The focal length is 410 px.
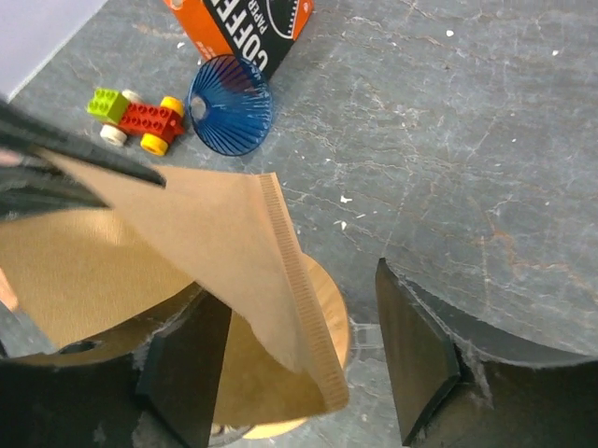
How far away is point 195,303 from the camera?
0.339 feet

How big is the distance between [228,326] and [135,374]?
0.07 metres

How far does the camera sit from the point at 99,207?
5.25 inches

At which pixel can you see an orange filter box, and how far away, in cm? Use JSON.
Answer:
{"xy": [241, 28], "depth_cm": 38.0}

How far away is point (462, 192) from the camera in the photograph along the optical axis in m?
0.34

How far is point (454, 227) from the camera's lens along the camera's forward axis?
33.4cm

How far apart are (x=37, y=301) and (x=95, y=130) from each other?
0.43m

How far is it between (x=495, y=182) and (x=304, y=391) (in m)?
0.28

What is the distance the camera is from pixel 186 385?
92 mm

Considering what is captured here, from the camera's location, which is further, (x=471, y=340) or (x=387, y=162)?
(x=387, y=162)

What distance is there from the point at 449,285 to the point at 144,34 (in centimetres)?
49.9

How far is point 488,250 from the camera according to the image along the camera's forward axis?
0.32m

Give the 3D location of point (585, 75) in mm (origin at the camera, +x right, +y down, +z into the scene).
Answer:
(250, -130, 344)

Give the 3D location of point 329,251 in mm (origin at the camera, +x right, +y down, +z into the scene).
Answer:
(28, 25, 360)

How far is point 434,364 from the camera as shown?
0.08 metres

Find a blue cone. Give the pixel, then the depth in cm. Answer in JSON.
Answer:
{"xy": [232, 105], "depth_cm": 43.5}

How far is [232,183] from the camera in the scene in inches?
6.42

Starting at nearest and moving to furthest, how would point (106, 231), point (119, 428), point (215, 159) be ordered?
point (119, 428) < point (106, 231) < point (215, 159)

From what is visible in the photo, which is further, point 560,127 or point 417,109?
point 417,109
